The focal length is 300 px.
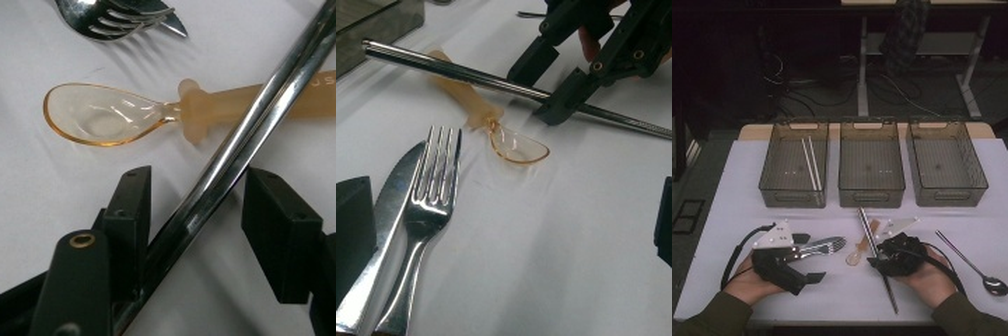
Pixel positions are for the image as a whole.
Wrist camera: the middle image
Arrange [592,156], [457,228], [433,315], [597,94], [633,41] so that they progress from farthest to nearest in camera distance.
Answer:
[597,94], [592,156], [633,41], [457,228], [433,315]

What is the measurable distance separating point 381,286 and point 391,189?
0.165 feet

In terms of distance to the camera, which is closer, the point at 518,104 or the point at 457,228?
the point at 457,228

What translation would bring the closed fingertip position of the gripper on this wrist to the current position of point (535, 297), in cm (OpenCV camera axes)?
(1.0, 5.1, 2.2)

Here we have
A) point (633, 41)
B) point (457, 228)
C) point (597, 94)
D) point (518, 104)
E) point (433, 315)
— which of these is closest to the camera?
point (433, 315)

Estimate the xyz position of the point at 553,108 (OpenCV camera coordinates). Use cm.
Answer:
(3.1, -3.8, 19.6)

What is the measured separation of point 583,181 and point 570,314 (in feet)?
0.256

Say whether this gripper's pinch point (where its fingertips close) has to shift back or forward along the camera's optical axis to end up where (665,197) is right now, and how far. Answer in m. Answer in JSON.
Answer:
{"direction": "back", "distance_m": 0.028}

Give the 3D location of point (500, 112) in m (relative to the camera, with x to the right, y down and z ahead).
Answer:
(-0.003, -0.037, 0.206)

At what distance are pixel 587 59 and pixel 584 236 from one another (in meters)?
0.143

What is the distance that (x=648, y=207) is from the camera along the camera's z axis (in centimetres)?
18.0

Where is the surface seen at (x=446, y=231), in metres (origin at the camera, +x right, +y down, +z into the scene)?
(-0.029, 0.031, 0.148)

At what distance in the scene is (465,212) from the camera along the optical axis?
0.517ft

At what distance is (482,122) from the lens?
0.652ft

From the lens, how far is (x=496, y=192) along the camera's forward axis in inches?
6.64

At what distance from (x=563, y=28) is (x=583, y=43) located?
0.092ft

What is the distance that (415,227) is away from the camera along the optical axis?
144 mm

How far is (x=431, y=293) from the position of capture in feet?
0.422

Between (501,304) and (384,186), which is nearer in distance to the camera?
(501,304)

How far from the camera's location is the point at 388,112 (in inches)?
7.70

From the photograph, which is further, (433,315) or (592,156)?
(592,156)

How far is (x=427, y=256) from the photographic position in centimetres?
13.9

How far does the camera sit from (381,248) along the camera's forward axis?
135 mm

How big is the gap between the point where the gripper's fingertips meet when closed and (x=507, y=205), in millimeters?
53

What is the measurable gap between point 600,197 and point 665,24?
0.324 feet

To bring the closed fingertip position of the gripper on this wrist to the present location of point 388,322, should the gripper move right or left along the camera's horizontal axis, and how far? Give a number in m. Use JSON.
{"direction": "left", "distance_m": 0.050}

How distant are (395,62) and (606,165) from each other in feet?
0.496
